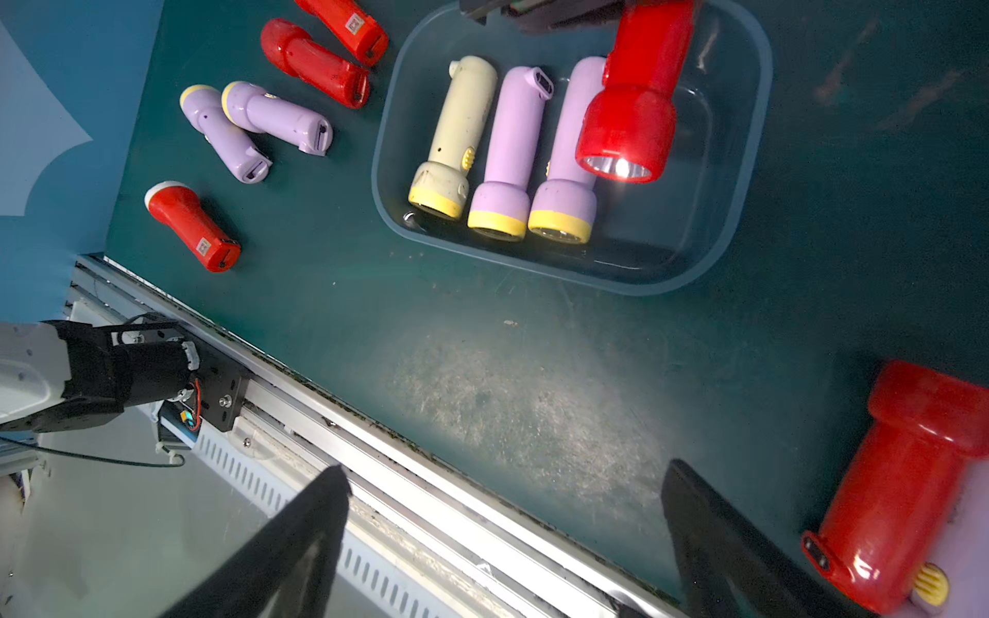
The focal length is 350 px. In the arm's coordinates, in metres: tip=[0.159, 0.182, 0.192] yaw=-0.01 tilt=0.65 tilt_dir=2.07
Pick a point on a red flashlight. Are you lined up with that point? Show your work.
Red flashlight: at (637, 101)
Spot straight below the gripper: (578, 388)
Gap right in the image ≈ 0.044 m
Gap up in the image ≈ 0.145 m
Image right, in the arm's axes = (cos(yaw), sin(yaw)) = (cos(-0.01), sin(-0.01)) = (1.000, -0.010)
Image up, in the arm's axes = (-sin(yaw), cos(yaw)) = (0.010, 1.000)
Move = gap right × image right + gap up × image up = 0.044 × (1.000, -0.010) + 0.145 × (0.010, 1.000) = (0.045, 0.145) m
New position = tip + move = (0.159, 0.182) + (0.045, 0.145) = (0.204, 0.327) m
Distance to move = √(0.045² + 0.145²) = 0.152 m
Lined up (within 0.02 m)? 0.152 ≥ 0.02, so no
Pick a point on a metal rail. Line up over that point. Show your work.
Metal rail: at (384, 444)
Spot straight below the gripper: (578, 388)
Gap right in the image ≈ -0.177 m
Gap up in the image ≈ -0.060 m
Image right, in the arm's axes = (cos(yaw), sin(yaw)) = (cos(-0.01), sin(-0.01)) = (1.000, -0.010)
Image up, in the arm's axes = (-sin(yaw), cos(yaw)) = (0.010, 1.000)
Move = gap right × image right + gap up × image up = -0.177 × (1.000, -0.010) + (-0.060) × (0.010, 1.000) = (-0.178, -0.058) m
New position = tip + move = (0.159, 0.182) + (-0.178, -0.058) = (-0.019, 0.124) m
Distance to move = √((-0.178)² + (-0.058)²) = 0.187 m
Lined up before moving (within 0.02 m)? 0.187 ≥ 0.02, so no
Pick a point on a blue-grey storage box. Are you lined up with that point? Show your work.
Blue-grey storage box: at (750, 160)
Spot straight below the gripper: (578, 388)
Gap right in the image ≈ 0.100 m
Gap up in the image ≈ 0.125 m
Image right, in the arm's axes = (cos(yaw), sin(yaw)) = (cos(-0.01), sin(-0.01)) = (1.000, -0.010)
Image up, in the arm's axes = (-sin(yaw), cos(yaw)) = (0.010, 1.000)
Move = gap right × image right + gap up × image up = 0.100 × (1.000, -0.010) + 0.125 × (0.010, 1.000) = (0.101, 0.124) m
New position = tip + move = (0.159, 0.182) + (0.101, 0.124) = (0.260, 0.306) m
Distance to move = √(0.101² + 0.124²) = 0.160 m
Lined up (within 0.02 m)? 0.160 ≥ 0.02, so no
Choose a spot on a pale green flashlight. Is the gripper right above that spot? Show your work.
Pale green flashlight: at (454, 140)
Spot straight below the gripper: (578, 388)
Gap right in the image ≈ -0.090 m
Gap up in the image ≈ 0.182 m
Image right, in the arm's axes = (cos(yaw), sin(yaw)) = (cos(-0.01), sin(-0.01)) = (1.000, -0.010)
Image up, in the arm's axes = (-sin(yaw), cos(yaw)) = (0.010, 1.000)
Move = gap right × image right + gap up × image up = -0.090 × (1.000, -0.010) + 0.182 × (0.010, 1.000) = (-0.088, 0.183) m
New position = tip + move = (0.159, 0.182) + (-0.088, 0.183) = (0.071, 0.365) m
Distance to move = √((-0.088)² + 0.183²) = 0.203 m
Lined up (within 0.02 m)? 0.203 ≥ 0.02, so no
